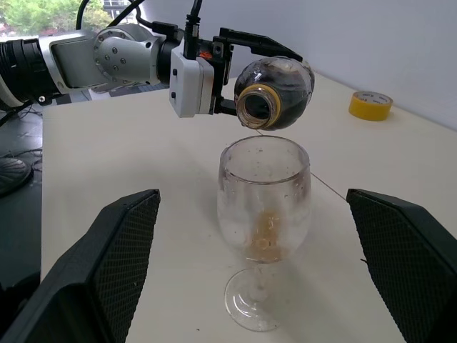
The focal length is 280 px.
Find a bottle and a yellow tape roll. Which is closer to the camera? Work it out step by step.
Bottle: at (275, 86), depth ~ 20.6 cm
Yellow tape roll: at (368, 105), depth ~ 56.3 cm
Compare the depths: 20.6 < 56.3
Closer: bottle
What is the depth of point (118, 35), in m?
0.260
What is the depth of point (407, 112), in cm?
61.4
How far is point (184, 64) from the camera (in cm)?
22.0
